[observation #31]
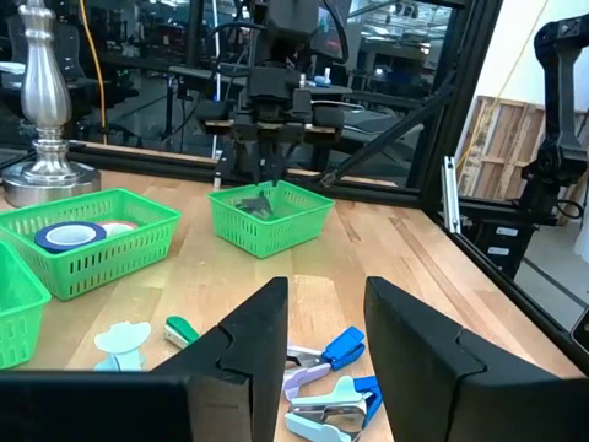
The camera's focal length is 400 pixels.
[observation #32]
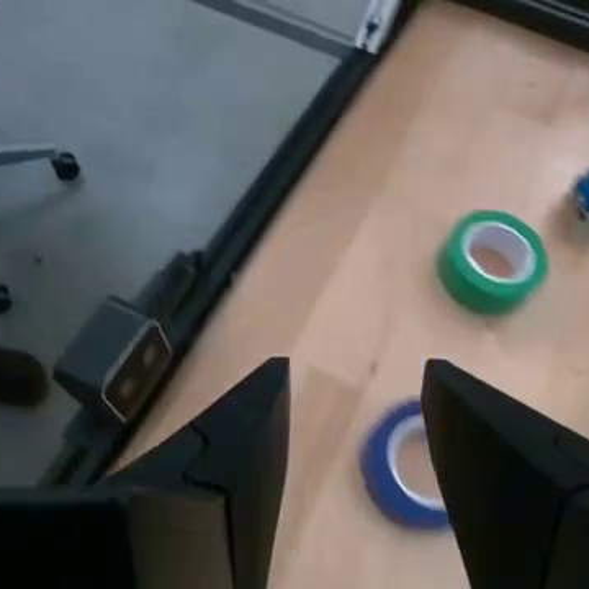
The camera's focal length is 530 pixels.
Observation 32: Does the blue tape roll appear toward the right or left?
Right
